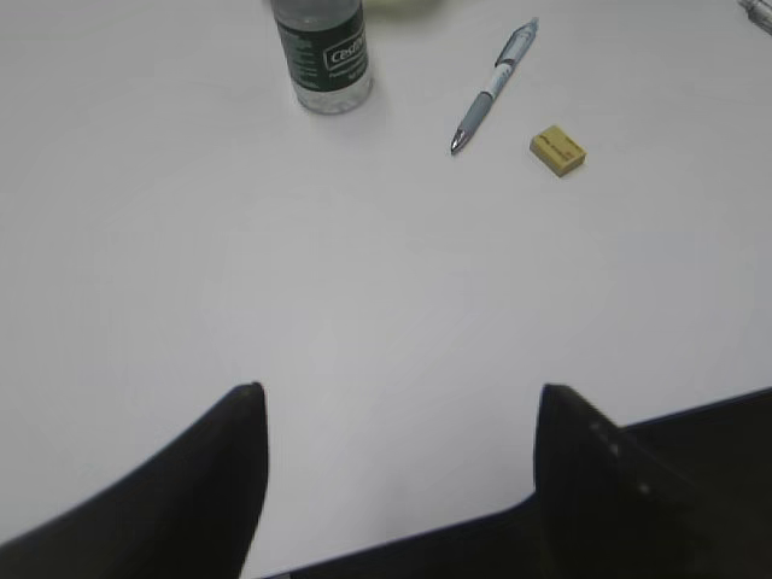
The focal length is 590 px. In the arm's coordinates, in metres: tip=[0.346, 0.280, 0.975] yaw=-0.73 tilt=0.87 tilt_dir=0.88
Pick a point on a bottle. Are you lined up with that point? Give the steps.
Bottle: pixel (320, 30)
Where the gripper would land if it went straight down: (406, 533)
Gap right in the picture ≈ -0.052 m
Gap up in the picture ≈ 0.281 m
Picture right, in the arm's axes = (cos(yaw), sin(yaw)) = (cos(-0.73), sin(-0.73)) = (0.745, -0.667)
Picture up, in the arm's axes = (-sin(yaw), cos(yaw)) = (0.667, 0.745)
Move = gap right * picture right + gap up * picture up = -0.052 * (0.745, -0.667) + 0.281 * (0.667, 0.745) = (0.149, 0.244) m
Target = tip + move = (0.346, 0.280) + (0.149, 0.244) = (0.495, 0.524) m
Distance to move = sqrt(0.149^2 + 0.244^2) = 0.286 m
Lined up (within 0.02 m)? 0.286 >= 0.02, so no
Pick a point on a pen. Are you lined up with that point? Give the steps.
Pen: pixel (521, 39)
Where the gripper would land if it went straight down: (406, 533)
Gap right in the picture ≈ 0.089 m
Gap up in the picture ≈ 0.345 m
Picture right, in the arm's axes = (cos(yaw), sin(yaw)) = (cos(-0.73), sin(-0.73)) = (0.745, -0.667)
Picture up, in the arm's axes = (-sin(yaw), cos(yaw)) = (0.667, 0.745)
Move = gap right * picture right + gap up * picture up = 0.089 * (0.745, -0.667) + 0.345 * (0.667, 0.745) = (0.296, 0.198) m
Target = tip + move = (0.346, 0.280) + (0.296, 0.198) = (0.642, 0.478) m
Distance to move = sqrt(0.296^2 + 0.198^2) = 0.356 m
Lined up (within 0.02 m)? 0.356 >= 0.02, so no
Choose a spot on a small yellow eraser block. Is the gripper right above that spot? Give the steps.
Small yellow eraser block: pixel (553, 145)
Where the gripper would land if it went straight down: (406, 533)
Gap right in the picture ≈ 0.100 m
Gap up in the picture ≈ 0.241 m
Picture right, in the arm's axes = (cos(yaw), sin(yaw)) = (cos(-0.73), sin(-0.73)) = (0.745, -0.667)
Picture up, in the arm's axes = (-sin(yaw), cos(yaw)) = (0.667, 0.745)
Move = gap right * picture right + gap up * picture up = 0.100 * (0.745, -0.667) + 0.241 * (0.667, 0.745) = (0.235, 0.113) m
Target = tip + move = (0.346, 0.280) + (0.235, 0.113) = (0.581, 0.393) m
Distance to move = sqrt(0.235^2 + 0.113^2) = 0.261 m
Lined up (within 0.02 m)? 0.261 >= 0.02, so no
